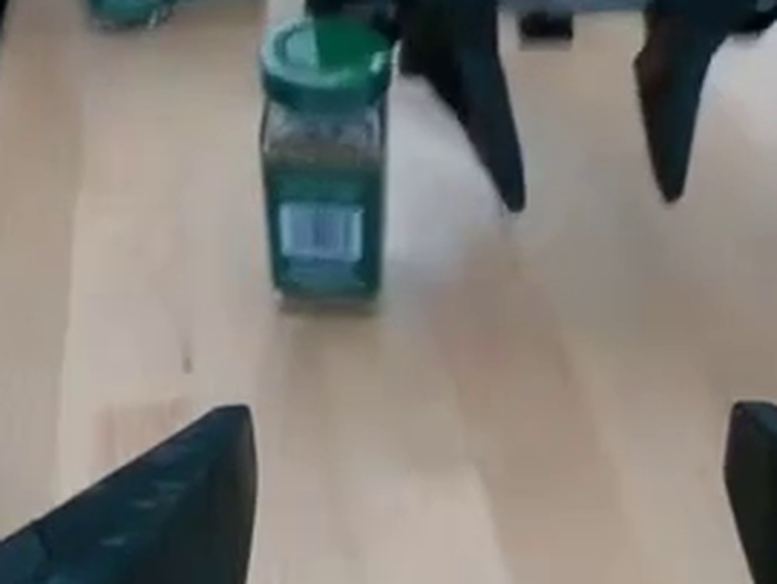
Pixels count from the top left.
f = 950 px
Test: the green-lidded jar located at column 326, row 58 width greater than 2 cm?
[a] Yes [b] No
a
